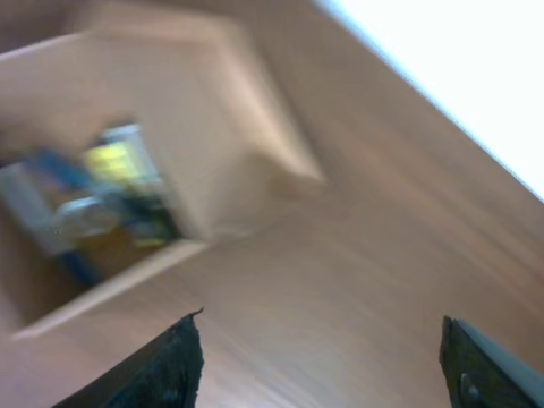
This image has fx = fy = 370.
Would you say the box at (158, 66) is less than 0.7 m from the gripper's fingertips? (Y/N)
Y
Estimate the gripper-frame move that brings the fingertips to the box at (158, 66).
0.185 m to the left, 0.041 m up, 0.355 m forward
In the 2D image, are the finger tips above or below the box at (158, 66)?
below
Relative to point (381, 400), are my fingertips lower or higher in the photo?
higher
